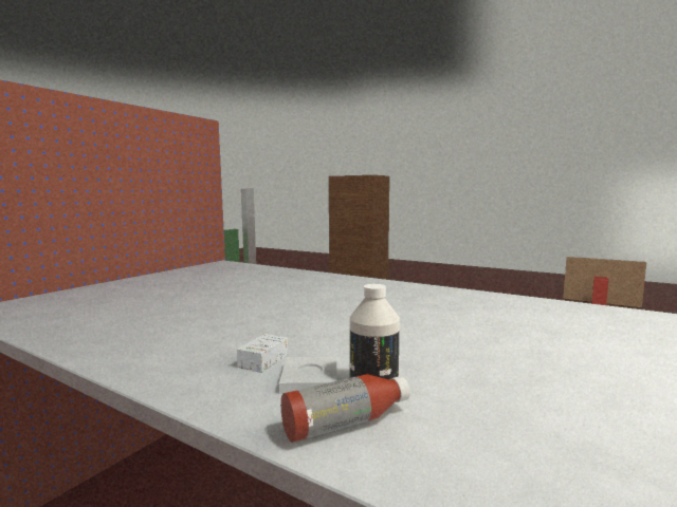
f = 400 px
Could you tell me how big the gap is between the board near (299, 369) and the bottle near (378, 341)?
2 centimeters
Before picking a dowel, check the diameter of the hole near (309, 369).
4 centimeters
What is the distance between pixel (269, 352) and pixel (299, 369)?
6 centimeters
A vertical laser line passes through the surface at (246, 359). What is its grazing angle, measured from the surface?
0°
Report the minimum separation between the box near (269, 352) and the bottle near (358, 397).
15 centimeters
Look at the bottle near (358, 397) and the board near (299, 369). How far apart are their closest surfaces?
5 centimeters
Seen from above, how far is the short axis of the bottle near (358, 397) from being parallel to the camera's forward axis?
25°
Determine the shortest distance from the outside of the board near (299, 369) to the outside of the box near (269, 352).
2 centimeters
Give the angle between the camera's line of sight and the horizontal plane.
9°
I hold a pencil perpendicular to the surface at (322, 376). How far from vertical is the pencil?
5°
